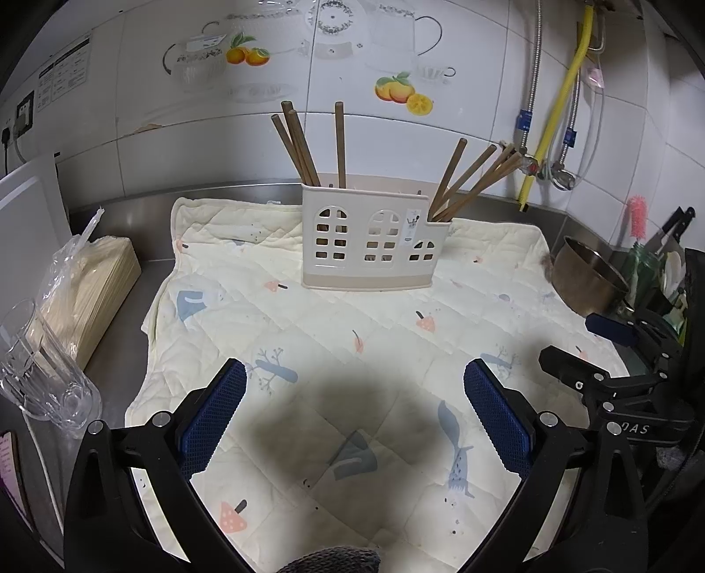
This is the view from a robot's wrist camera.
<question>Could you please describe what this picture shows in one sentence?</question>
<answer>A gripper's two jaws with blue pads reach over a cream quilted mat on a kitchen counter, where a pale plastic holder with brown sticks stands in front of a tiled wall.</answer>
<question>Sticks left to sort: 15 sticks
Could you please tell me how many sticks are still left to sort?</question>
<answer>There are 15 sticks left to sort.</answer>
<question>Between the quilted mat at [309, 318] and pixel [422, 298], what's the distance in centimetres?</question>
<answer>16.2 cm</answer>
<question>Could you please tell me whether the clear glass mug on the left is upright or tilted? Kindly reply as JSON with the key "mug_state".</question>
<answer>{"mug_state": "tilted"}</answer>
<question>Work out how far the quilted mat at [309, 318] is from the camera's viewpoint. Measure in centimetres.</question>
<answer>32.1 cm</answer>
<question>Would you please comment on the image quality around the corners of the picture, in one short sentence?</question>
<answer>The corners are dark, with a rounded black border from the wide-angle view.</answer>
